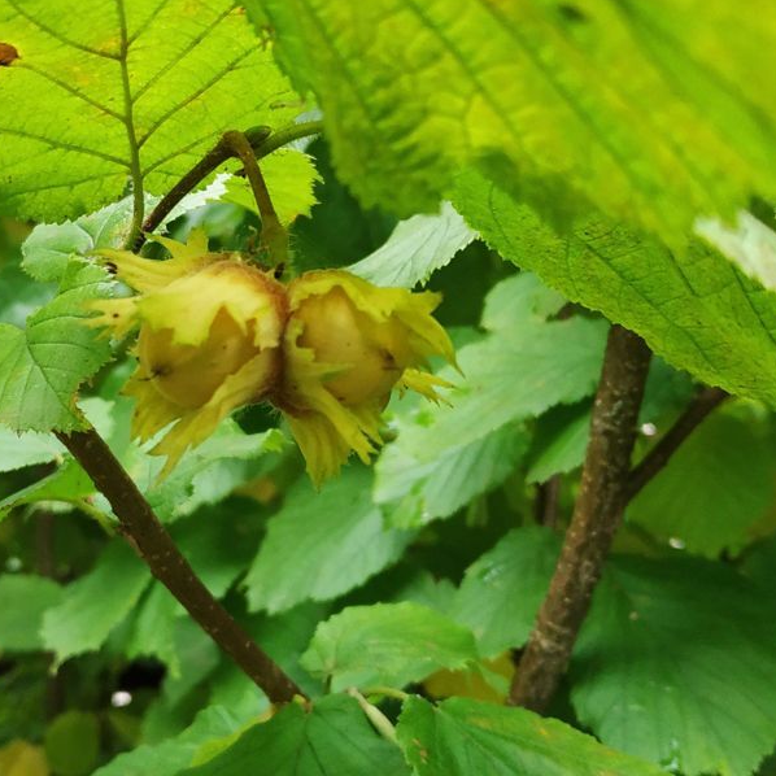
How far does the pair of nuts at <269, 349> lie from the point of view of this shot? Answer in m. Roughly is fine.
Roughly 0.17 metres.
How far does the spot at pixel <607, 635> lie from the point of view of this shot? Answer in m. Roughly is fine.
Roughly 0.32 metres.
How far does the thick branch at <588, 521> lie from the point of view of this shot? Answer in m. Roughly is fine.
Roughly 0.29 metres.
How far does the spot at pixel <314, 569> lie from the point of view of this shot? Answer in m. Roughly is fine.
Roughly 0.38 metres.
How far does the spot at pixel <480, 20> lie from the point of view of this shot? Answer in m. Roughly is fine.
Roughly 0.14 metres.
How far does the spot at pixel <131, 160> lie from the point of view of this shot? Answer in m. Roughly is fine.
Roughly 0.21 metres.
